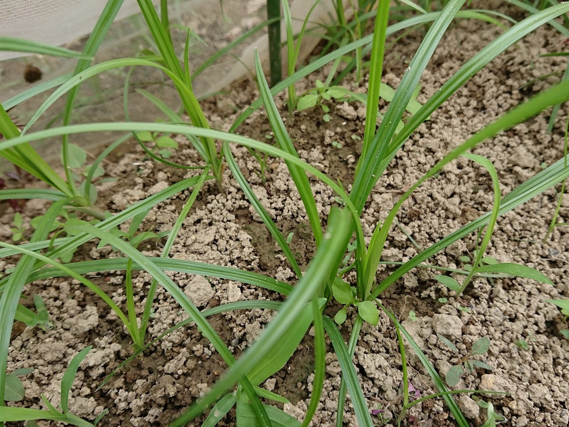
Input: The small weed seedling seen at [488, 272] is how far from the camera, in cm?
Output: The camera is 35.0 centimeters from the small weed seedling seen at [488, 272].
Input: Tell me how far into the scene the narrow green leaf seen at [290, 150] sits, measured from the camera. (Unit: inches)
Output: 12.0 inches or so.
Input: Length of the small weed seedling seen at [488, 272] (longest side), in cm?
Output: Best guess, 8.2 centimeters.
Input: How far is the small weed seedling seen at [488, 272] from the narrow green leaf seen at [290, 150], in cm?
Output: About 17.6 centimeters apart.
